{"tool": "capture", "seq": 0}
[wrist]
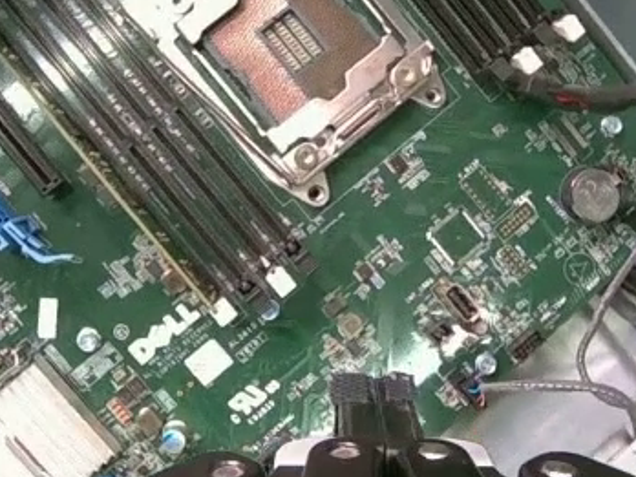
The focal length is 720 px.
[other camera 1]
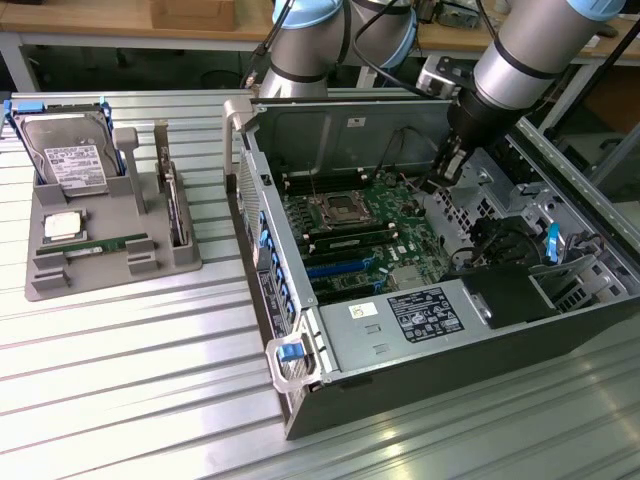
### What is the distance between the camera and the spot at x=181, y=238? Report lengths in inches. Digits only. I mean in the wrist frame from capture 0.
10.0

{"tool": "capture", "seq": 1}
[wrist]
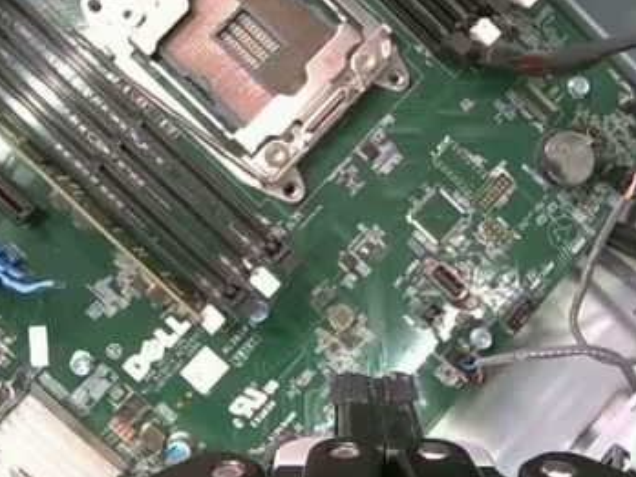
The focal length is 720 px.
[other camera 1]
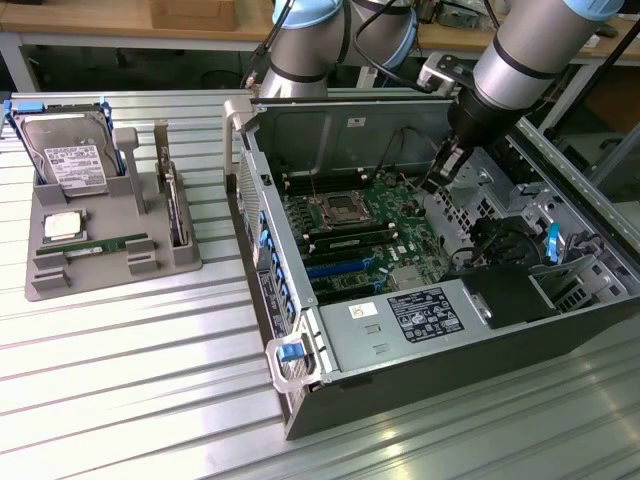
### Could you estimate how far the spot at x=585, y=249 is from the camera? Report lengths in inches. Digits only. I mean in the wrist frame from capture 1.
10.6

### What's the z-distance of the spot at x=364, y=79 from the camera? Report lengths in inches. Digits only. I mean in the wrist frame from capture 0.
9.9

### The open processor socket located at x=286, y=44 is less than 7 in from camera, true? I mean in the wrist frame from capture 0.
no

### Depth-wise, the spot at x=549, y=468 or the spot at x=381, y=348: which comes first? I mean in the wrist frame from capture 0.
spot at x=549, y=468

